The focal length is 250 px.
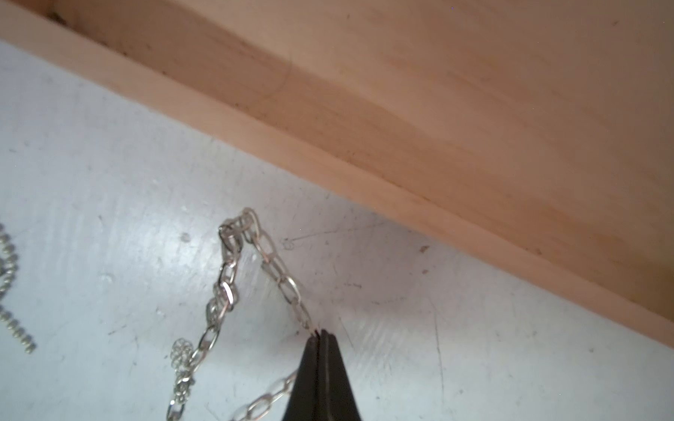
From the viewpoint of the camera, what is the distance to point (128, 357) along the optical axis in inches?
3.85

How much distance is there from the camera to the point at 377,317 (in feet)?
0.361

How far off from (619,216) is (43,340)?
0.777ft

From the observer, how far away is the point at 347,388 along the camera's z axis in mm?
70

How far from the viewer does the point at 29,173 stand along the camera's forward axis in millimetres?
79

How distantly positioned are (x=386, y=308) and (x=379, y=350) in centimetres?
1.9

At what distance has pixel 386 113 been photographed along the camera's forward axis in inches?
3.53

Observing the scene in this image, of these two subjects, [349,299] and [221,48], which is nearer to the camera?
[221,48]

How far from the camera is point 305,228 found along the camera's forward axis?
0.097 metres

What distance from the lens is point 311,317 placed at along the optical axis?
10.5 centimetres

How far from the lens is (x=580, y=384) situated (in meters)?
0.135

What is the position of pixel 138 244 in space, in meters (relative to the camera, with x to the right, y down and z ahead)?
(-0.073, 0.012, 0.089)

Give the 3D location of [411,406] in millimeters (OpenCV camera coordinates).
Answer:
(35, 87, 123)

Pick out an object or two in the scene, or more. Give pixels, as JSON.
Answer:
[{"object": "link necklace", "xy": [283, 283]}, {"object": "chain necklace", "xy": [225, 285]}]

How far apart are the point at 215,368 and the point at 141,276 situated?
0.047 m

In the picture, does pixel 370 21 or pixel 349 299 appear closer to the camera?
pixel 370 21
